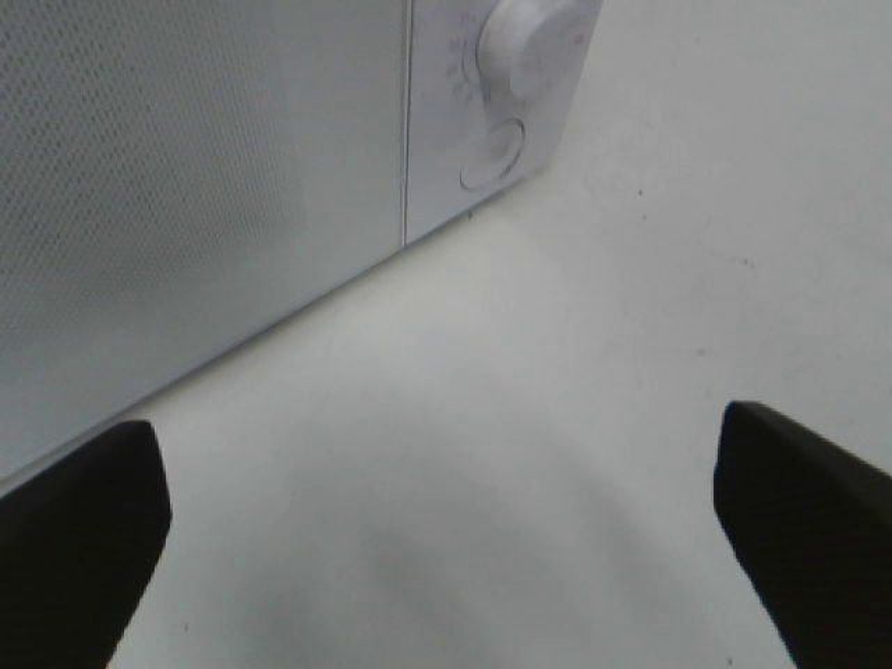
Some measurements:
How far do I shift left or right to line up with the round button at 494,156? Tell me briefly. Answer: I'd say 0.025m right.
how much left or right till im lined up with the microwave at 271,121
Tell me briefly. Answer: Probably 0.050m left.
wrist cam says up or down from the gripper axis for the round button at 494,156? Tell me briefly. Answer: Up, as the camera sees it.
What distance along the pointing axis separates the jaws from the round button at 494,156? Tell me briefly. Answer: About 0.198m along the axis.
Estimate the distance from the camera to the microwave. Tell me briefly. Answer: Somewhere near 0.206m.
